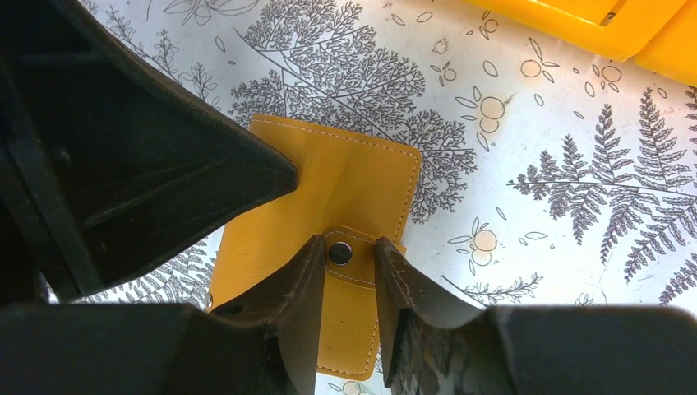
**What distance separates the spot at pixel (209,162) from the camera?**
I'd say 117 millimetres.

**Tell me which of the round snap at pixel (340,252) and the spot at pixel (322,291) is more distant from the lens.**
The round snap at pixel (340,252) is the farther one.

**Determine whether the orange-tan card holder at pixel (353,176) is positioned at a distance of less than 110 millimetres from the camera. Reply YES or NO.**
NO.

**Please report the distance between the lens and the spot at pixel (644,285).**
152 millimetres from the camera.

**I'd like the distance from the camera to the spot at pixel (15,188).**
Approximately 75 millimetres.

